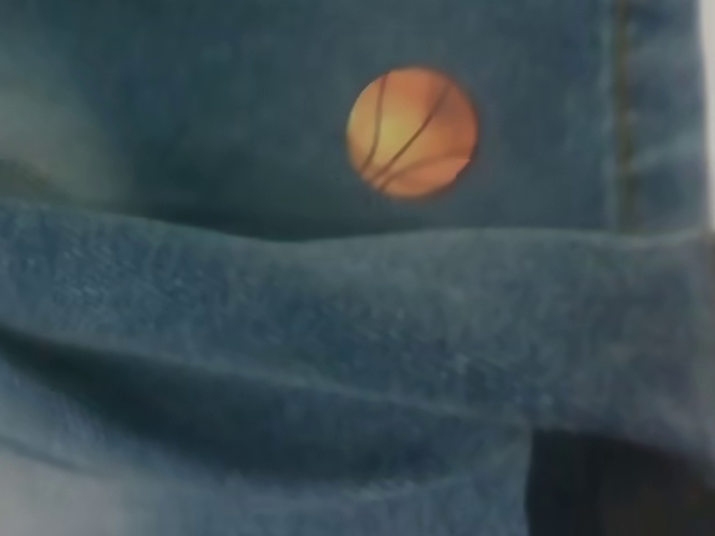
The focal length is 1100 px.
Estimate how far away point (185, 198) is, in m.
0.269
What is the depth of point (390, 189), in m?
0.255
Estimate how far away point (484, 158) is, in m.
0.250
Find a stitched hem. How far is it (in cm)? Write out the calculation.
Position in the image: (645, 58)
Endpoints: (613, 68), (702, 63)
Span in pixels = √((702 − 613)² + (68 − 63)²) = 89 px
Real span ≈ 1.9 cm
Depth = focal length × real span / span in pixels = 1100 × 1.9 / 89 = 23.5 cm
